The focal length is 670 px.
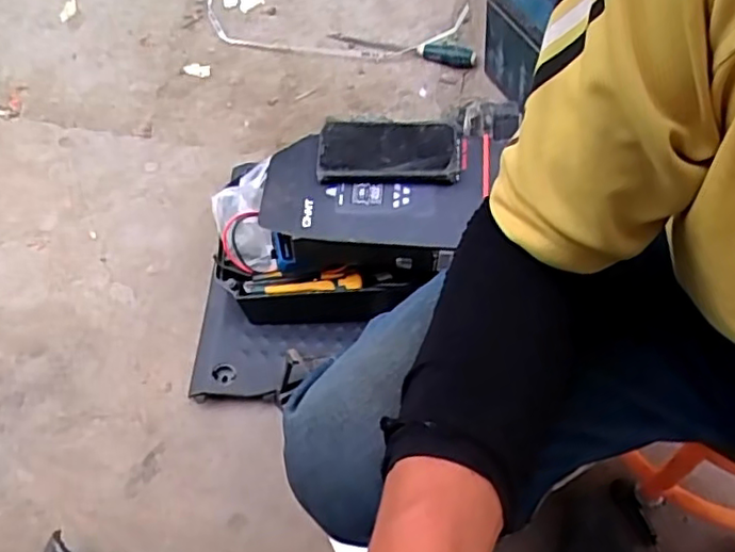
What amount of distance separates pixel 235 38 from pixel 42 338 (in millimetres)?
621

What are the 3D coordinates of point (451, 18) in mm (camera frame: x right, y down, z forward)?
(150, -461, 1200)

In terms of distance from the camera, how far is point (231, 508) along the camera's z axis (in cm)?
81.2

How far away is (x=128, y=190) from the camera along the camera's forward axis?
3.419 feet

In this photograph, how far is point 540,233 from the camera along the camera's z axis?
35.2cm

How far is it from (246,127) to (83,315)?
15.87 inches

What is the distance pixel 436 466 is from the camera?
308 millimetres

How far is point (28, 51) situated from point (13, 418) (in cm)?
64.0

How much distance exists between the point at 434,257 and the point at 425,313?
0.349 meters

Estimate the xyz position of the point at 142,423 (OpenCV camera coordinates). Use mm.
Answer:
(-291, 191, 867)

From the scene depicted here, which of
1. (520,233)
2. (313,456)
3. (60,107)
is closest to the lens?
(520,233)

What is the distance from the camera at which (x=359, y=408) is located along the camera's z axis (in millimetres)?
385

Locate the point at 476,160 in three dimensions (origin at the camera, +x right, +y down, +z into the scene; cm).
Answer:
(13.1, -13.9, 80.4)

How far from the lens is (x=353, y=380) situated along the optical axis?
15.67 inches

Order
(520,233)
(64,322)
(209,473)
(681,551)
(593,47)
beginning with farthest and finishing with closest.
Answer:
(64,322) → (209,473) → (681,551) → (520,233) → (593,47)

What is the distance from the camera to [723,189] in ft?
0.925

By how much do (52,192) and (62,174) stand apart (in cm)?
3.2

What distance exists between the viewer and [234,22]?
1.231 metres

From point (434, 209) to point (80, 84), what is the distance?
0.723 metres

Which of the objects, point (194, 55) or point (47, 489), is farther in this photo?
point (194, 55)

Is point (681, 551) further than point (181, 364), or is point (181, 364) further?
point (181, 364)

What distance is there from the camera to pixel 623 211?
13.08 inches

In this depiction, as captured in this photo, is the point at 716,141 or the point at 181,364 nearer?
the point at 716,141
